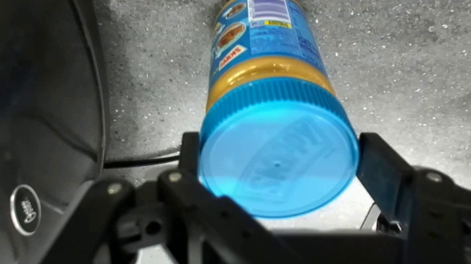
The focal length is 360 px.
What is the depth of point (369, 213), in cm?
43.9
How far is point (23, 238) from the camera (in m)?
0.203
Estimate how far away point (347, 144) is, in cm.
15.4
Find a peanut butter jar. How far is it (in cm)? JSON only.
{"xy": [271, 40], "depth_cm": 20.0}
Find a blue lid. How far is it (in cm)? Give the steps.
Location: (279, 163)
Endpoints: (275, 217), (283, 77)
Span in pixels = √((283 - 275)² + (217 - 77)²) = 140 px
Real span ≈ 6.7 cm
Depth = focal length × real span / span in pixels = 360 × 6.7 / 140 = 17.2 cm
